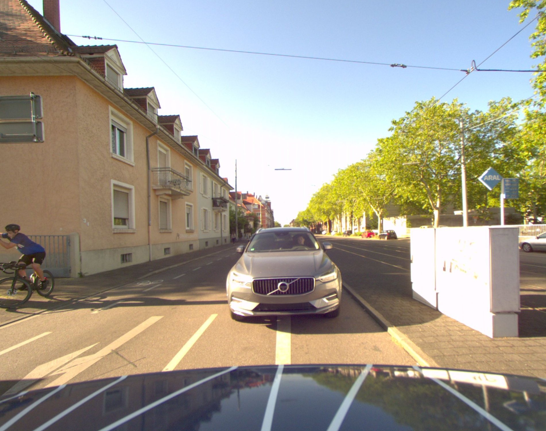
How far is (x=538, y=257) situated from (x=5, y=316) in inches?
820

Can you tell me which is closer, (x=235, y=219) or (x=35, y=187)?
(x=35, y=187)

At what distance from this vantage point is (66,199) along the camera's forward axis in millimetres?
9512

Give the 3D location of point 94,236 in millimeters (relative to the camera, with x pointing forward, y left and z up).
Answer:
(10243, 6832, -851)

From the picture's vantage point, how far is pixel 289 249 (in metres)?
7.19

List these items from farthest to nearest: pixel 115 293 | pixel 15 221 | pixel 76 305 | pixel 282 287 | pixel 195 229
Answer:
1. pixel 195 229
2. pixel 15 221
3. pixel 115 293
4. pixel 76 305
5. pixel 282 287

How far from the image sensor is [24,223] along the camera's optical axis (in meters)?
9.54

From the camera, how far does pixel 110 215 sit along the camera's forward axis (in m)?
11.2

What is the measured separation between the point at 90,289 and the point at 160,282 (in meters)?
2.05

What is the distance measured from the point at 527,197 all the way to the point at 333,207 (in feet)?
125

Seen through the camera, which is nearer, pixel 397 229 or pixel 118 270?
pixel 118 270

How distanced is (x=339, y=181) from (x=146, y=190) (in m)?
47.7

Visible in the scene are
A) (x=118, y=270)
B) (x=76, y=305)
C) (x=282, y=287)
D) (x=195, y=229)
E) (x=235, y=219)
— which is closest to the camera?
(x=282, y=287)

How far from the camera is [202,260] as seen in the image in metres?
15.9

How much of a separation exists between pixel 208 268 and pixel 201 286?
4.50 m

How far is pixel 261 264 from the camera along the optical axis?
185 inches

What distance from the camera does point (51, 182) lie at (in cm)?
958

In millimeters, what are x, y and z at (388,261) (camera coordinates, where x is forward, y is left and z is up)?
(11814, -5376, -2156)

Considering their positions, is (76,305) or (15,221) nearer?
(76,305)

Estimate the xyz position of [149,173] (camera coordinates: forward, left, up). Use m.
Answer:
(14.46, 6.63, 2.18)

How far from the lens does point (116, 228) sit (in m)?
12.0

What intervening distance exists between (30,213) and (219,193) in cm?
2042

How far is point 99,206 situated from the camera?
10.6m
